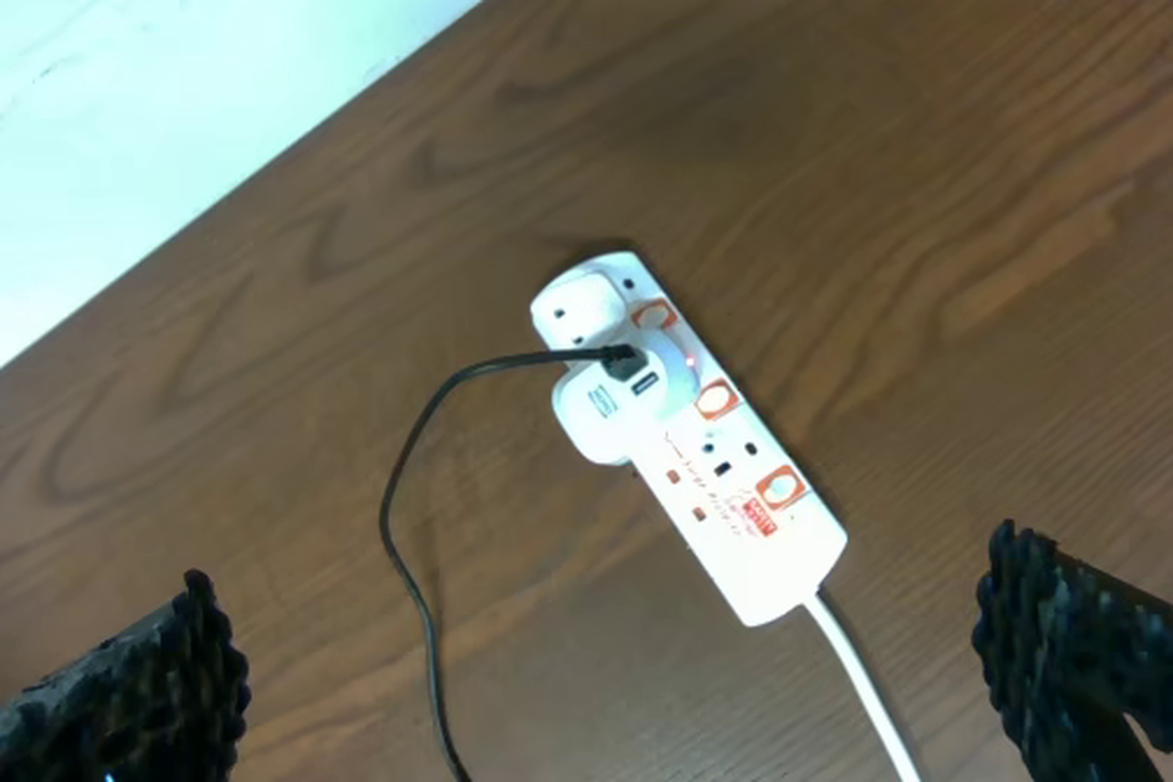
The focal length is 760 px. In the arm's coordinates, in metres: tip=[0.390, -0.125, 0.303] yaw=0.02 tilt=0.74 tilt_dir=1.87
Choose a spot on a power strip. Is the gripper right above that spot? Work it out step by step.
Power strip: at (652, 410)
Where the gripper would land: (730, 590)
Gap right in the image ≈ -0.030 m
Gap up in the image ≈ 0.084 m
Image right, in the arm's axes = (cos(yaw), sin(yaw)) = (cos(0.02), sin(0.02)) = (1.000, 0.020)
Image up, in the arm's axes = (-sin(yaw), cos(yaw)) = (-0.020, 1.000)
Move = gap right · image right + gap up · image up = -0.030 · (1.000, 0.020) + 0.084 · (-0.020, 1.000) = (-0.032, 0.083) m
Goal = tip + move = (0.390, -0.125) + (-0.032, 0.083) = (0.358, -0.042) m
Length of the move = √((-0.032)² + 0.083²) = 0.089 m
Lined up (within 0.02 m)? 0.089 ≥ 0.02, so no
